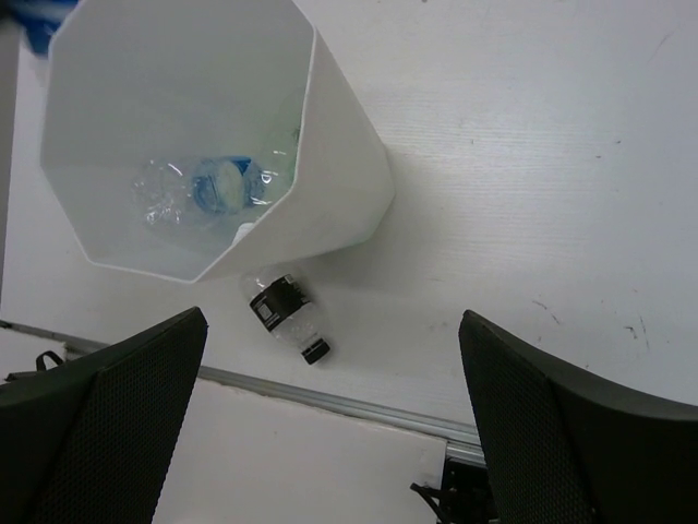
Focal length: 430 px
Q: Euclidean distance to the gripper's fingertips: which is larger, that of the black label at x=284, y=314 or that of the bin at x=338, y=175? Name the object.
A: the black label
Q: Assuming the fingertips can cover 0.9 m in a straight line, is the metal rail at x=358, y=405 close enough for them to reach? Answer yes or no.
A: yes
